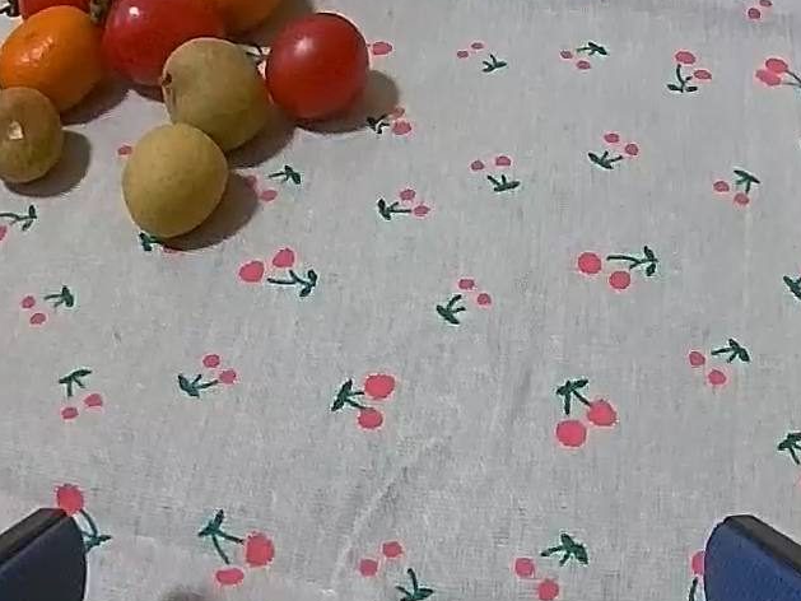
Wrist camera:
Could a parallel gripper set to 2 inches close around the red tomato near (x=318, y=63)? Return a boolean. True
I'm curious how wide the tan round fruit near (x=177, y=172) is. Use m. The breadth of the tan round fruit near (x=177, y=172) is about 0.027 metres.
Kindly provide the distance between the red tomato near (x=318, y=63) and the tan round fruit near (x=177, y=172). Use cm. As the crow flies, the red tomato near (x=318, y=63) to the tan round fruit near (x=177, y=172) is 5.0 centimetres.
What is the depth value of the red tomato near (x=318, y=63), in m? The camera is separated from the red tomato near (x=318, y=63) by 0.243 metres.
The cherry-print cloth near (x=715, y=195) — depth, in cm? Along the camera's viewing axis, the cherry-print cloth near (x=715, y=195) is 23.4 centimetres out.
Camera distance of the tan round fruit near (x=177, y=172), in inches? The estimated depth of the tan round fruit near (x=177, y=172) from the camera is 8.8 inches.
